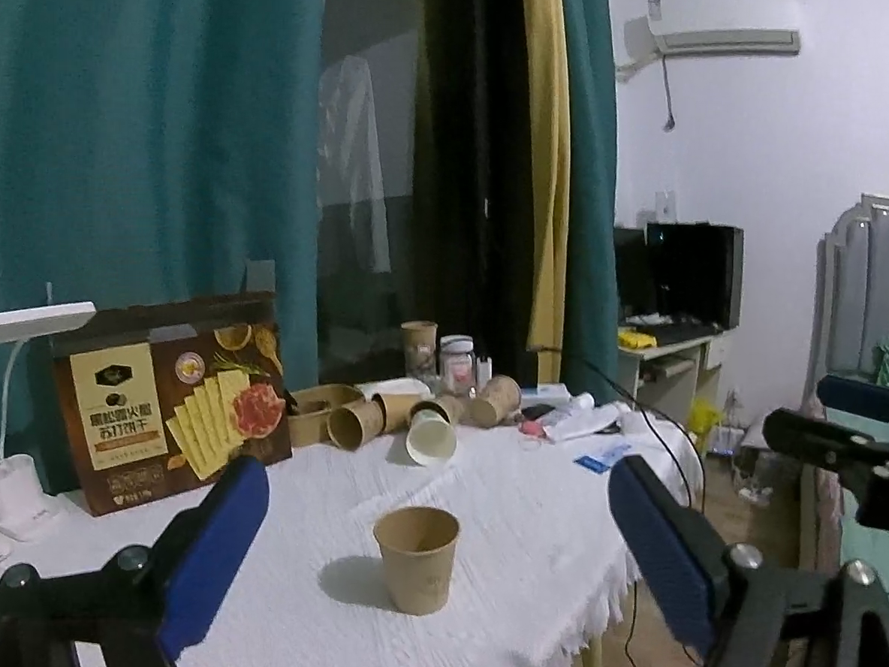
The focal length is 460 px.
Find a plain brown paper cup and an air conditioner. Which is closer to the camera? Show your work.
Plain brown paper cup: at (352, 424), depth ≈ 73.2 cm
Air conditioner: at (727, 21), depth ≈ 159.4 cm
Comparison: 73.2 < 159.4
Answer: plain brown paper cup
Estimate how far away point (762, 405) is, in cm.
188.9
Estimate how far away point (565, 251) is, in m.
1.318
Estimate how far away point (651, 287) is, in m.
1.918
